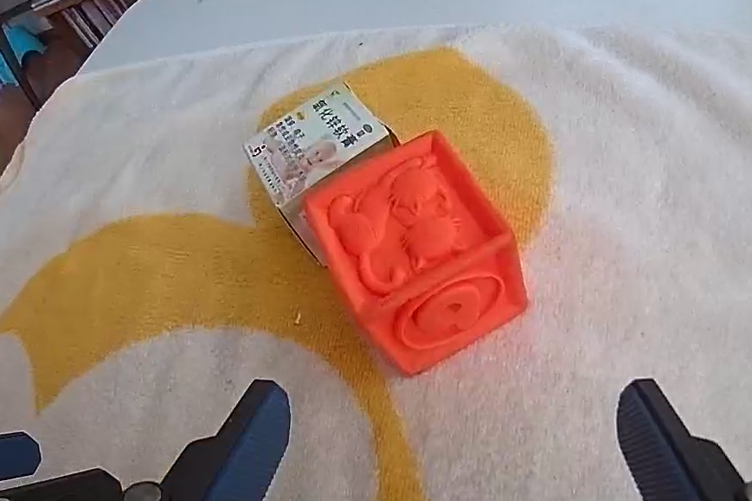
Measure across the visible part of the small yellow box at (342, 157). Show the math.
True span ≈ 5.0 cm
Edges: (275, 207), (386, 126)
Span in the image = √((386 − 275)² + (207 − 126)²) = 137 px
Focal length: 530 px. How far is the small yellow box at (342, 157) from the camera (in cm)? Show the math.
Distance from the camera = focal length × true span ÷ span in the image = 530 × 5.0 ÷ 137 = 19.3 cm
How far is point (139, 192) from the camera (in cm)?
27.2
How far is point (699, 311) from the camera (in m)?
0.176
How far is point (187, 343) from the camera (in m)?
0.213
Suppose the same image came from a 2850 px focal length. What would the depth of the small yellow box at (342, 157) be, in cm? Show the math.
Distance from the camera = focal length × true span ÷ span in the image = 2850 × 5.0 ÷ 137 = 104.0 cm
